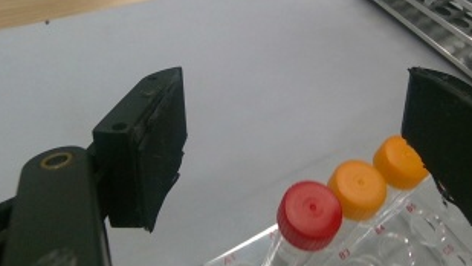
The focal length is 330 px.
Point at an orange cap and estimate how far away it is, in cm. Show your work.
Position in the image: (356, 181)
Edges: (345, 162), (373, 214)
Size in pixels = sqrt((373 - 345)^2 + (214 - 162)^2) = 59 px
Physical size ≈ 2.1 cm
Depth = focal length * physical size / size in pixels = 330 * 2.1 / 59 = 11.7 cm
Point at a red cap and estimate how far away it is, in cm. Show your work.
Position in the image: (309, 213)
Edges: (295, 245), (324, 186)
Size in pixels = sqrt((324 - 295)^2 + (245 - 186)^2) = 66 px
Physical size ≈ 2.2 cm
Depth = focal length * physical size / size in pixels = 330 * 2.2 / 66 = 11.0 cm
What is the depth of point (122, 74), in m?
0.31
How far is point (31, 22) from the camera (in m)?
0.37
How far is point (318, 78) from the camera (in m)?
0.34
